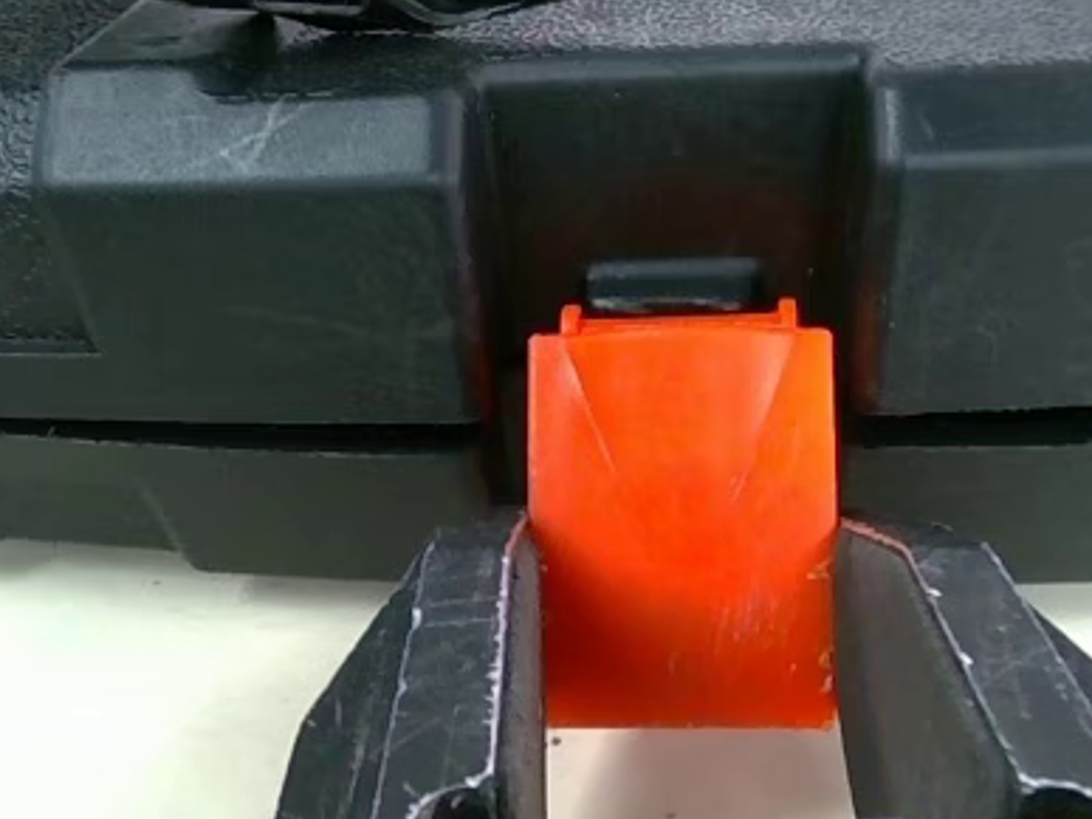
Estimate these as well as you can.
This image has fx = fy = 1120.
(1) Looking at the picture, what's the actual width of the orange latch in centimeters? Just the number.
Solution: 2.7
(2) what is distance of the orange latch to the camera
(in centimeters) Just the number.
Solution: 9.9
